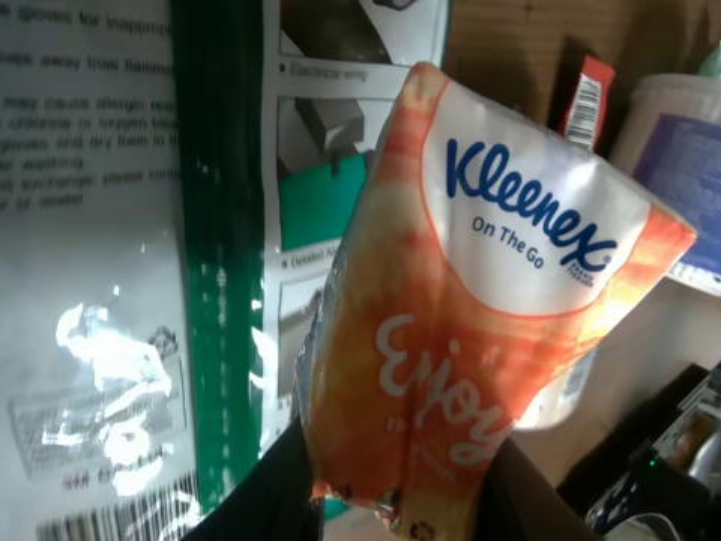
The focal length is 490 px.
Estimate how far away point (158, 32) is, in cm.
9.3
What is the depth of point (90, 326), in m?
0.104
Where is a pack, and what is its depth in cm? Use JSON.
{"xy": [500, 302], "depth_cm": 7.2}
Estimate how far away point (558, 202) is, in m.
0.070
